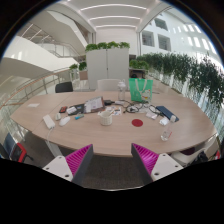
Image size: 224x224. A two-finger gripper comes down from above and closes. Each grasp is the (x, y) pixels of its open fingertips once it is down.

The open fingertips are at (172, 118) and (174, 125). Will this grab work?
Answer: Yes

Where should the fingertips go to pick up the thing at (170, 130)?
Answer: [[168, 120], [175, 123]]

